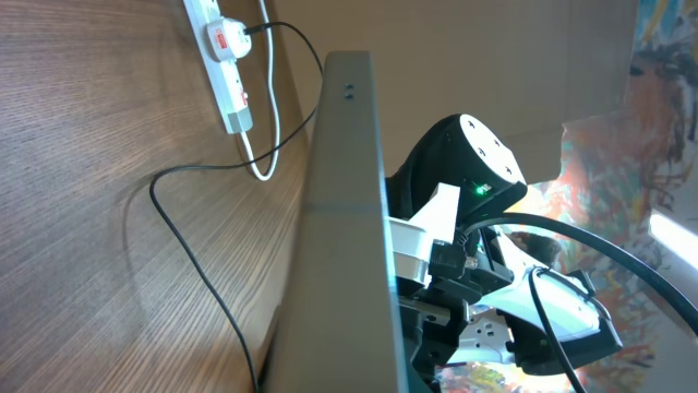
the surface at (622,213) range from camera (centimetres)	255.2
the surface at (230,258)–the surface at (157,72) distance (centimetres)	24.3
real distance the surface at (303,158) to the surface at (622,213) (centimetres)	269.7
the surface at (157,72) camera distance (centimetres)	37.8
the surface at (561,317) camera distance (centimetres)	35.6
